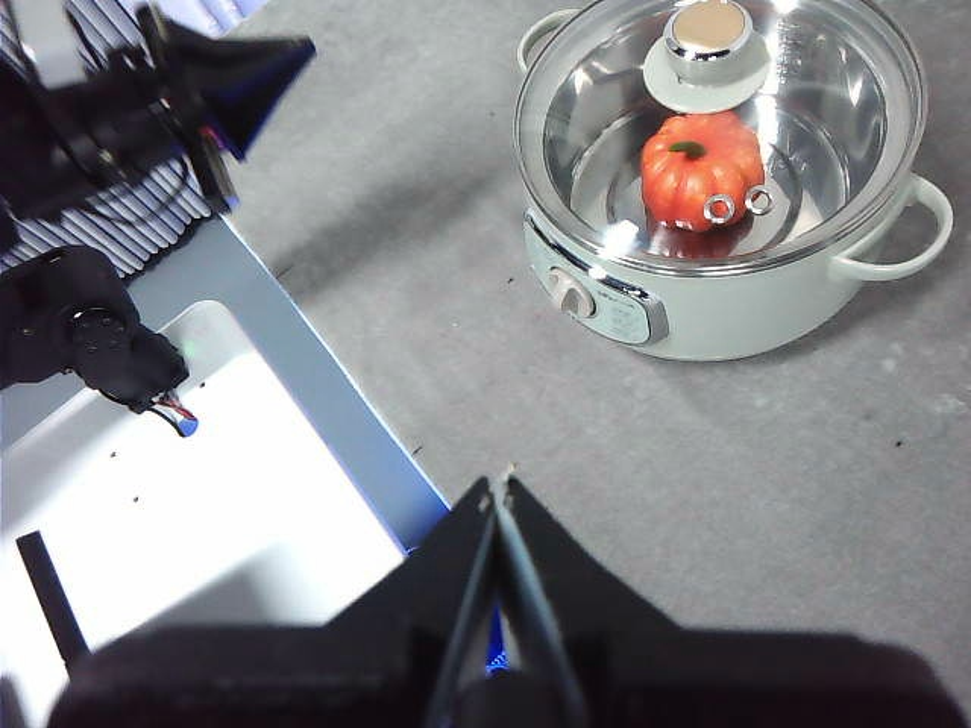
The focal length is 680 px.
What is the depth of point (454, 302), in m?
0.568
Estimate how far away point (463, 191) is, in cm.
61.4
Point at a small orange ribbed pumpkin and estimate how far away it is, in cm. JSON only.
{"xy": [697, 170], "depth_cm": 43.7}
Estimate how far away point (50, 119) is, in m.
0.362
